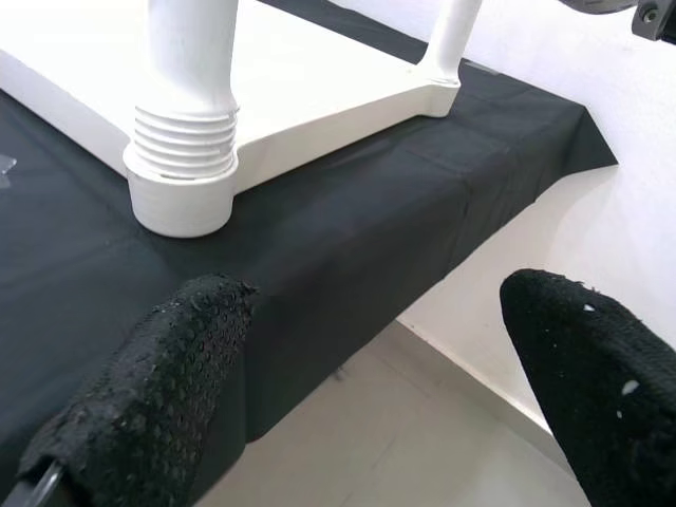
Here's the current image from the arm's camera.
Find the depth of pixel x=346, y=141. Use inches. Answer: Approx. 15.5 inches.
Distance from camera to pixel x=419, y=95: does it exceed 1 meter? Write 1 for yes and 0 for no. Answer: 0
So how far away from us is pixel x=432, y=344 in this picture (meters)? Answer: Approx. 1.073 meters.
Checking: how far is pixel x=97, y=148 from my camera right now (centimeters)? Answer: Approx. 28.8 centimeters.
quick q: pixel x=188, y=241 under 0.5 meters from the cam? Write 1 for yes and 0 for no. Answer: 1
